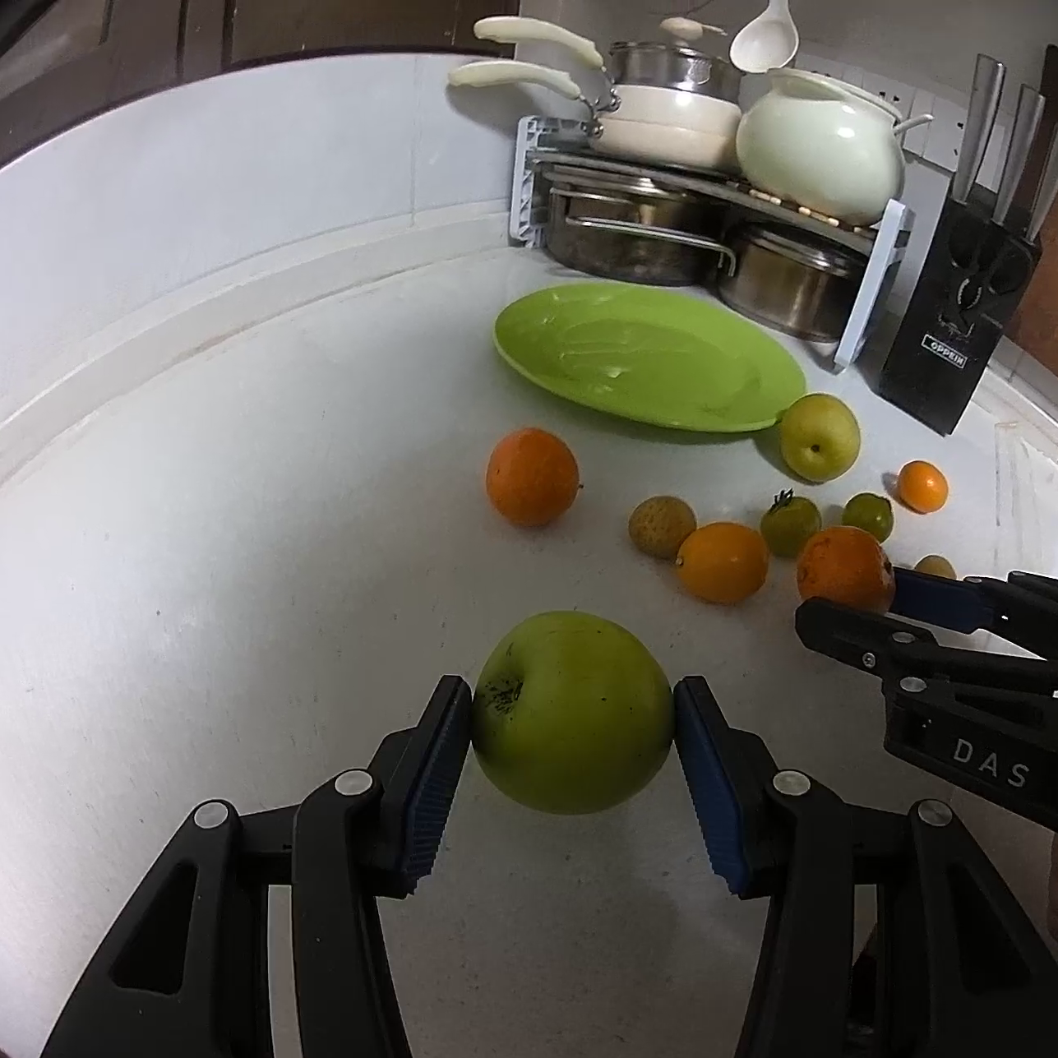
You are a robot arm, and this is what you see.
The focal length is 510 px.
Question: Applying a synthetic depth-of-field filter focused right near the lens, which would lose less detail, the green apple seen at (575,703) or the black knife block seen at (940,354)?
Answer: the green apple

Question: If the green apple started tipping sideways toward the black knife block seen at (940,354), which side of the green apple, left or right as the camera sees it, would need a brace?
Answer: right

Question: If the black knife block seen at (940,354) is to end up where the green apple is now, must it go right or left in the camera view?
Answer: left

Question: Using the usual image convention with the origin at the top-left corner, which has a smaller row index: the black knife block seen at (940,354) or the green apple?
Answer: the black knife block

